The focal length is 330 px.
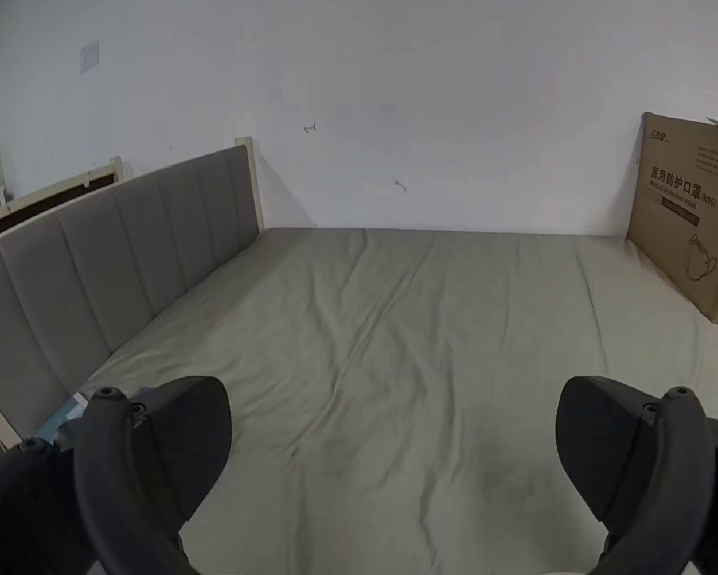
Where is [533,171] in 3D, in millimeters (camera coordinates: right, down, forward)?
(612, -394, 981)

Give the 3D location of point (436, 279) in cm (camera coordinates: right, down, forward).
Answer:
(20.8, -1.8, 86.3)

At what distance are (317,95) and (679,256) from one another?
1341mm

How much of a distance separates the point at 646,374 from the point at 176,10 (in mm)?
1984

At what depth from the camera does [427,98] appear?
0.945 m

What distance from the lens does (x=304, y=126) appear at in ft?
3.588

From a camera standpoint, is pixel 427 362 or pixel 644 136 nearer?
pixel 427 362

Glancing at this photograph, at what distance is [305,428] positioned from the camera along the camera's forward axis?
49.7cm

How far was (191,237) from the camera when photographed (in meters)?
0.905

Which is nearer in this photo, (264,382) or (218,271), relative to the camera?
(264,382)

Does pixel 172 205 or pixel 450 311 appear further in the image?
pixel 172 205

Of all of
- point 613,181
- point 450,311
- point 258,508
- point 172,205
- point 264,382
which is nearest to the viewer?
point 258,508

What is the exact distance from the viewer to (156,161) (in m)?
1.324

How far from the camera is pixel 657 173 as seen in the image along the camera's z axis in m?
0.743

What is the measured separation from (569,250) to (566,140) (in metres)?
0.391

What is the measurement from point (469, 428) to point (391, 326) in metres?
0.296

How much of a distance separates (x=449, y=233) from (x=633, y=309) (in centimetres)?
67.8

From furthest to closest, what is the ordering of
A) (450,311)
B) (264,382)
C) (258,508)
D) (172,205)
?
(172,205) > (450,311) > (264,382) > (258,508)

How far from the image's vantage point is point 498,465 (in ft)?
1.317

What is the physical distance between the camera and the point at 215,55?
1007 mm

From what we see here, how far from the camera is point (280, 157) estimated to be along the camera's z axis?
117.9cm

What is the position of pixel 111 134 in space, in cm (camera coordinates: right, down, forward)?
(-136.6, -74.0, 130.7)

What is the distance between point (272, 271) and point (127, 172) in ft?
3.943
